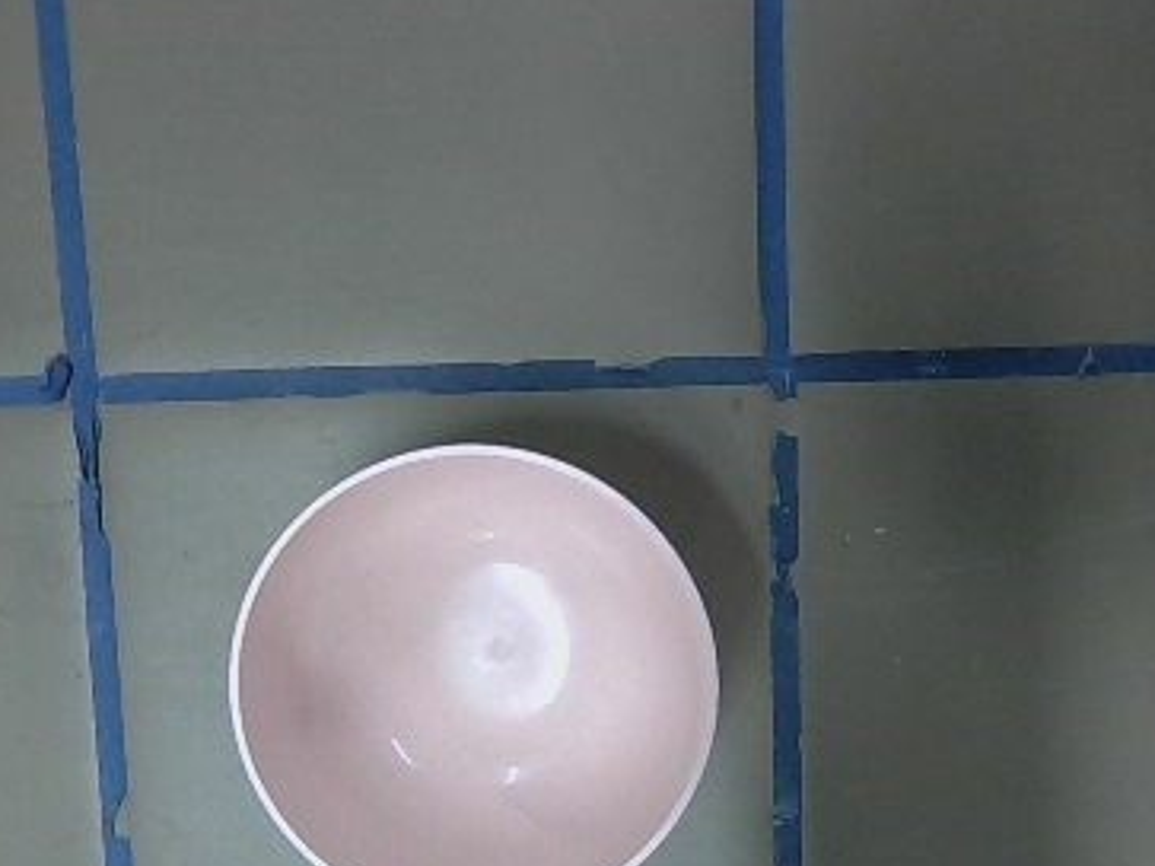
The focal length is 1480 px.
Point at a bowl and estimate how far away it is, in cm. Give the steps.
Position in the image: (472, 657)
Edges: (230, 686), (717, 686)
Span in pixels = 717 - 230 = 487 px
Real span ≈ 15.5 cm
Distance = focal length × real span / span in pixels = 1480 × 15.5 / 487 = 47.1 cm
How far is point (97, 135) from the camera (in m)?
0.496
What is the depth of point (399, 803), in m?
0.503
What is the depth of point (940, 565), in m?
0.513
